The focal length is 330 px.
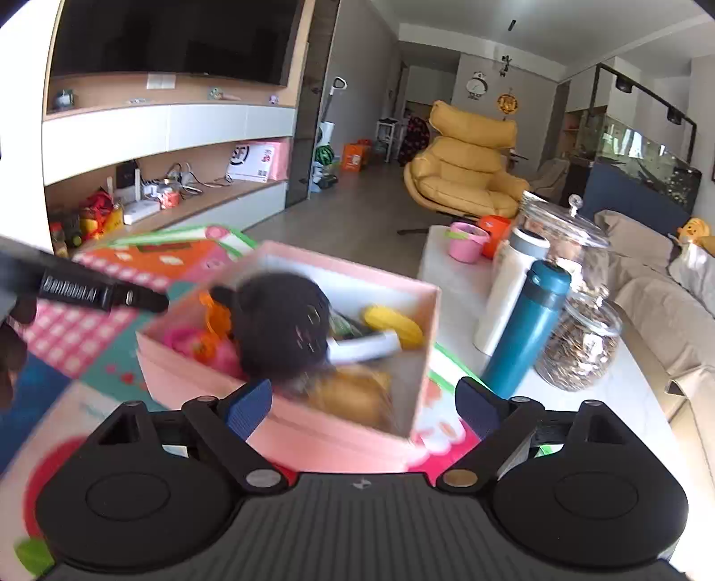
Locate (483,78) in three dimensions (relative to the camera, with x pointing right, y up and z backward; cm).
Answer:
(192.9, 353.6, -417.2)

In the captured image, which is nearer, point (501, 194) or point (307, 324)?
point (307, 324)

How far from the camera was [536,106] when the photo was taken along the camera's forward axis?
13.214ft

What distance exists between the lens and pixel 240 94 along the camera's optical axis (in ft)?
5.06

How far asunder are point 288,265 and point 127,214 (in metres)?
1.24

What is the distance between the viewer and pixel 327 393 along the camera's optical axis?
8.38 inches

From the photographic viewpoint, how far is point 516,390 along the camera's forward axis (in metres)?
0.45

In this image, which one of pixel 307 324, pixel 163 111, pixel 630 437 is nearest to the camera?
pixel 630 437

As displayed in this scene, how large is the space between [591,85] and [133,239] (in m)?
4.58

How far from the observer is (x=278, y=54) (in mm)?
1604

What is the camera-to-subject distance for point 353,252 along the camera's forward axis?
1848 mm

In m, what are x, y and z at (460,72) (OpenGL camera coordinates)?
(1.587, 3.699, -4.289)

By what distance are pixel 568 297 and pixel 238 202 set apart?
5.553 feet

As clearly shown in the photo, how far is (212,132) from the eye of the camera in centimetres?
130.4

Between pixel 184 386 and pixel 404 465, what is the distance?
14.8 centimetres

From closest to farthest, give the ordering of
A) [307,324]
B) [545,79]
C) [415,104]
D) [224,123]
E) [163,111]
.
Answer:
[307,324] < [163,111] < [224,123] < [545,79] < [415,104]

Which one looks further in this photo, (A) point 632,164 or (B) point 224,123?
(A) point 632,164

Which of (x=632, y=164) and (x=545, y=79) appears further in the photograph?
(x=545, y=79)

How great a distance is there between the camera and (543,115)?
4.04 metres

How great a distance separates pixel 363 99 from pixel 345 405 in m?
4.62

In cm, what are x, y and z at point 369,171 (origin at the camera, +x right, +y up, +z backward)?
(9.8, 167.8, -409.1)

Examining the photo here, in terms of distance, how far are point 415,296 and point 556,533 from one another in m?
0.30

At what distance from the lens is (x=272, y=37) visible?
1463mm
